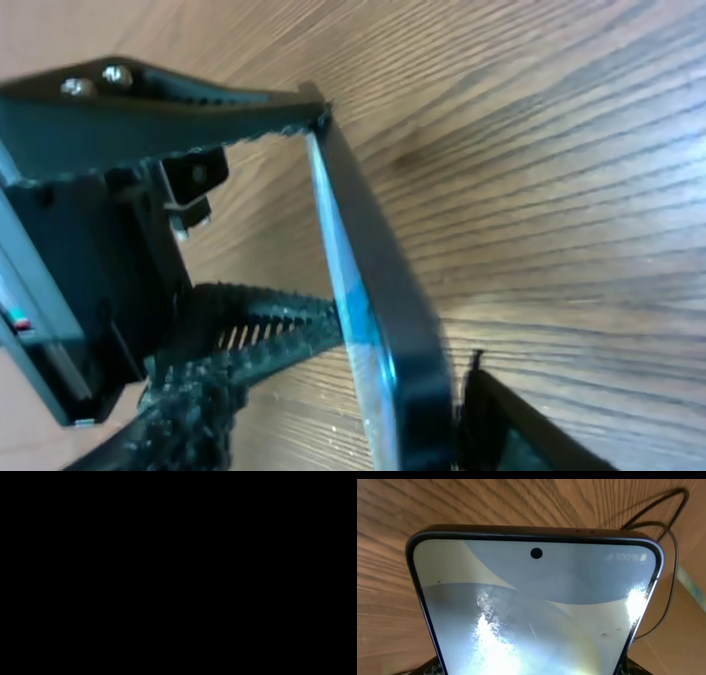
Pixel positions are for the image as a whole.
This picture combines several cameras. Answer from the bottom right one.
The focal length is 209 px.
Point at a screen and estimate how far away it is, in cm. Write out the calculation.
Pixel: (534, 605)
Endpoints: (424, 615), (640, 621)
Size in the image = sqrt((640 - 424)^2 + (621 - 615)^2) = 216 px
True size: about 7.7 cm
Distance = focal length * true size / size in the image = 209 * 7.7 / 216 = 7.5 cm
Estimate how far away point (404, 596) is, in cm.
17.4
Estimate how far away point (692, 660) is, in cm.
68.8
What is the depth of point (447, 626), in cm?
7.5
